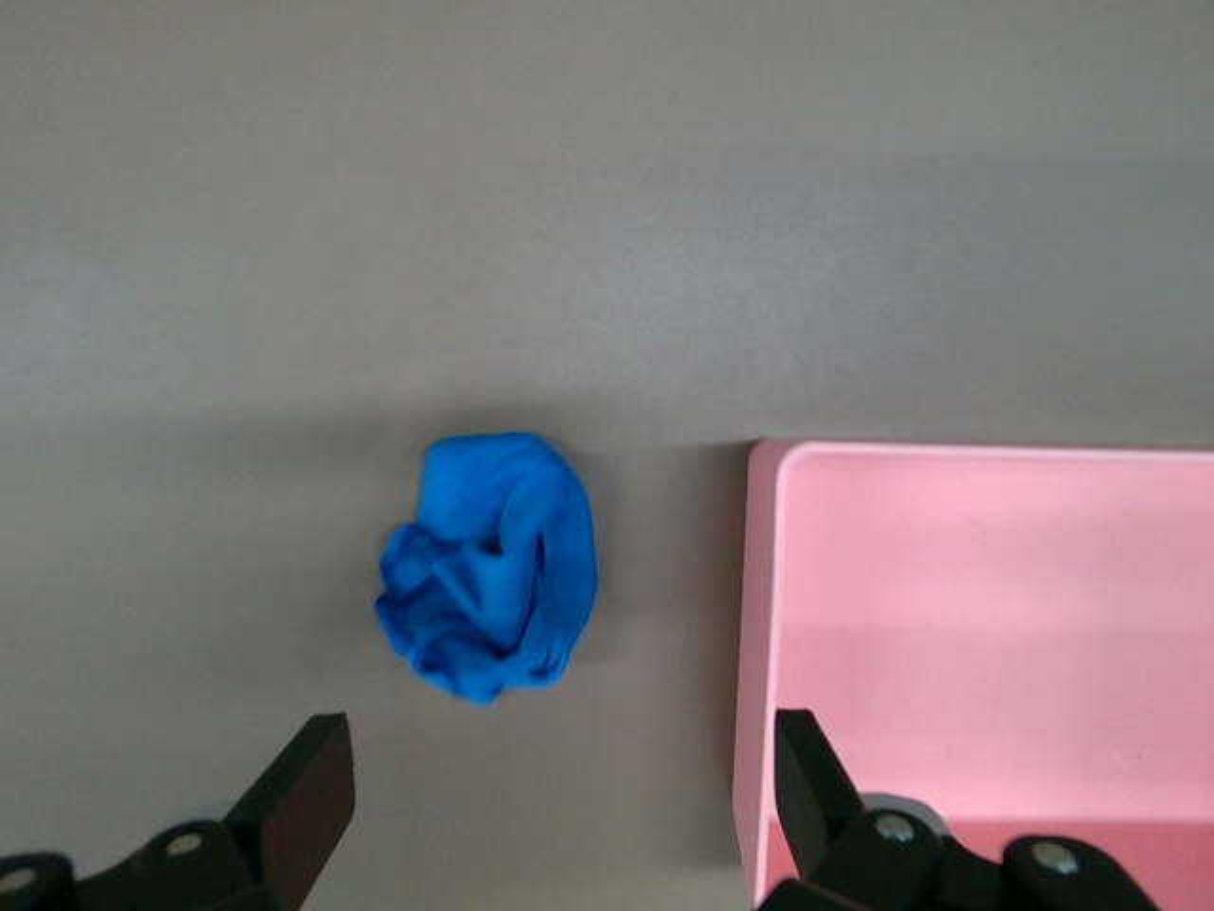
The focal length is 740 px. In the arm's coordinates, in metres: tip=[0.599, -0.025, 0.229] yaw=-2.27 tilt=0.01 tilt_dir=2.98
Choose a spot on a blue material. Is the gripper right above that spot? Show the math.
Blue material: at (490, 579)
Where the gripper would land: (585, 523)
Offset right in the picture ≈ -0.047 m
Offset up in the picture ≈ -0.024 m
Picture right, in the arm's axes = (cos(yaw), sin(yaw)) = (cos(-2.27), sin(-2.27)) = (-0.644, -0.765)
Picture up, in the arm's axes = (-sin(yaw), cos(yaw)) = (0.765, -0.644)
Move = offset right × picture right + offset up × picture up = -0.047 × (-0.644, -0.765) + (-0.024) × (0.765, -0.644) = (0.012, 0.051) m
Goal = tip + move = (0.599, -0.025) + (0.012, 0.051) = (0.611, 0.026) m
Length of the move = √(0.012² + 0.051²) = 0.052 m
Lined up (within 0.02 m)? 0.052 ≥ 0.02, so no
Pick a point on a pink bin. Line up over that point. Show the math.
Pink bin: at (989, 617)
Where the gripper would land: (585, 523)
Offset right in the picture ≈ 0.224 m
Offset up in the picture ≈ -0.061 m
Picture right, in the arm's axes = (cos(yaw), sin(yaw)) = (cos(-2.27), sin(-2.27)) = (-0.644, -0.765)
Picture up, in the arm's axes = (-sin(yaw), cos(yaw)) = (0.765, -0.644)
Move = offset right × picture right + offset up × picture up = 0.224 × (-0.644, -0.765) + (-0.061) × (0.765, -0.644) = (-0.191, -0.132) m
Goal = tip + move = (0.599, -0.025) + (-0.191, -0.132) = (0.408, -0.157) m
Length of the move = √((-0.191)² + (-0.132)²) = 0.232 m
Lined up already (within 0.02 m)? 0.232 ≥ 0.02, so no
